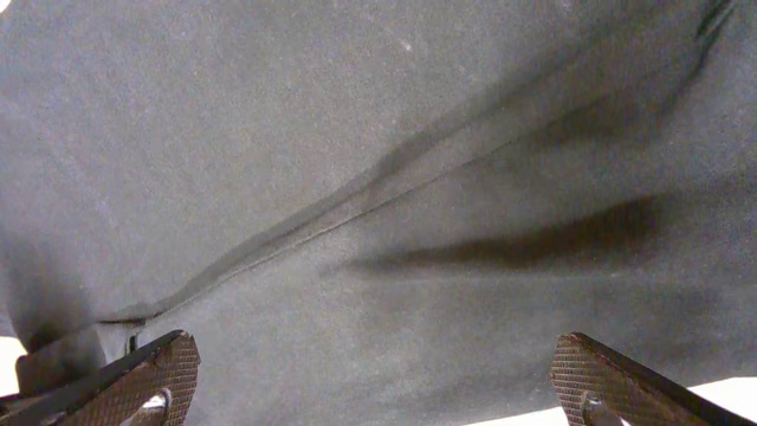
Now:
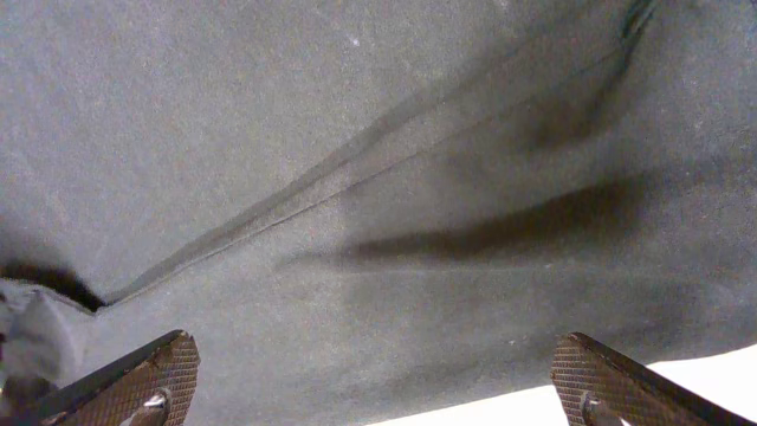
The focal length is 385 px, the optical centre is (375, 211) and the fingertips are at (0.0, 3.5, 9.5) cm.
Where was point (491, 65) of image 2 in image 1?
[553, 68]
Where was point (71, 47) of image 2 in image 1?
[126, 58]
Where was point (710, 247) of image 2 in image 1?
out of view
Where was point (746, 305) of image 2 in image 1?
out of view
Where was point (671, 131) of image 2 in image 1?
[750, 134]
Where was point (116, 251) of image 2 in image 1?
[161, 255]
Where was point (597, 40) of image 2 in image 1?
[671, 40]
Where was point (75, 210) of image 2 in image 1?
[123, 215]
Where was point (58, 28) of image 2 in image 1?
[114, 40]
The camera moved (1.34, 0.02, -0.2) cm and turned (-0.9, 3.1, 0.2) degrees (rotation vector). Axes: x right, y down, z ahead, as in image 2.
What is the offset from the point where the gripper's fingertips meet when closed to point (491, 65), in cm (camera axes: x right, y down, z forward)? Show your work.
In image 1: (553, 68)
Lens distortion: small
With the camera's turn undone = (553, 68) rotated by (0.9, -3.1, -0.2) degrees = (529, 64)
Parallax in x = 529 - 491 = 38 px
Pixels from centre = 529 - 375 = 154 px
Depth = (focal length × move right - pixels from centre × move ahead) / parallax = (385 × 1.34 - 154 × (-0.2)) / 38 = (515.9 - (-30.8)) / 38 = 546.7 / 38 = 14.4 cm
Right of the camera = (x - centre x) × depth / focal length = (491 - 375) × 14.4 / 385 = 4.3 cm
Down from the camera = (y - centre y) × depth / focal length = (65 - 211) × 14.4 / 385 = -5.5 cm
Offset = (right, down, depth) - fingertips = (4.3, -5.5, 14.4) - (0.0, 3.5, 9.5) = (4.3, -9.0, 4.9) cm
Between the fingers? no
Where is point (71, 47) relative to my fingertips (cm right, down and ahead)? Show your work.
In image 1: (126, 58)
Lens distortion: small
With the camera's turn undone = (126, 58) rotated by (0.9, -3.1, -0.2) degrees = (93, 46)
Parallax in x = 93 - 71 = 22 px
Pixels from centre = 93 - 375 = -282 px
Depth = (focal length × move right - pixels from centre × move ahead) / parallax = (385 × 1.34 - (-282) × (-0.2)) / 22 = (515.9 - 56.4) / 22 = 459.5 / 22 = 20.9 cm
Right of the camera ≈ -16.7 cm
Down from the camera ≈ -9.0 cm
Offset = (right, down, depth) - fingertips = (-16.7, -9.0, 20.9) - (0.0, 3.5, 9.5) = (-16.7, -12.5, 11.4) cm
Between the fingers? no
